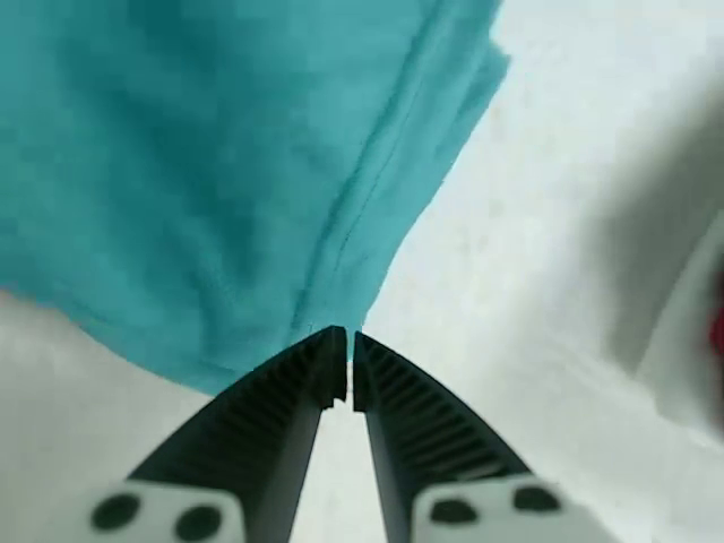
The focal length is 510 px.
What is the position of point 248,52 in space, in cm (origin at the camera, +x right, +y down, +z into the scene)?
(-4.2, -7.3, 17.1)

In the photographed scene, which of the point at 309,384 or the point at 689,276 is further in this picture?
the point at 689,276

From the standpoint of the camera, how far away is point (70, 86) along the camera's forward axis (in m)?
0.165

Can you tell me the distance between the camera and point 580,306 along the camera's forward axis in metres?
0.191

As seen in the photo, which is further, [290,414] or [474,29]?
[474,29]

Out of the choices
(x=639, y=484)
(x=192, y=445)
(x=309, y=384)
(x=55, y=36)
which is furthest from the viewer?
(x=639, y=484)

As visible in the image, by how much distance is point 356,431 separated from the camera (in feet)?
0.609

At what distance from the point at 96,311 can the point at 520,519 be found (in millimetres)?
150

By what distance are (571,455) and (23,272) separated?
0.202 m

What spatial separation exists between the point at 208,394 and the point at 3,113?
0.367ft

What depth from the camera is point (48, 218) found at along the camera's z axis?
16.3 cm

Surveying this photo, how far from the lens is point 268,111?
0.175m

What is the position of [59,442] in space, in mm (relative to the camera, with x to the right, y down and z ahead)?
(-109, 59, 177)

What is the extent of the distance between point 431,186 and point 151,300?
0.104m

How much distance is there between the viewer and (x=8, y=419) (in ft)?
0.573

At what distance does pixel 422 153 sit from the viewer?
0.596 ft

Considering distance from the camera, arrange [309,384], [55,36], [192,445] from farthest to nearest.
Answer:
[55,36] > [309,384] > [192,445]

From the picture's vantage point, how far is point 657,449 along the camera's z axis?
197 millimetres

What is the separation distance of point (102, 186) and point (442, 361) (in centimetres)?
13.0

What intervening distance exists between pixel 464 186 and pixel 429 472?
0.120 m

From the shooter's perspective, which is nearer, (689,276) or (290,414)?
(290,414)

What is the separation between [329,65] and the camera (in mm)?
176

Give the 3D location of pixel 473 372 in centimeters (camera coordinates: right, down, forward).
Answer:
(3.6, 3.7, 18.8)
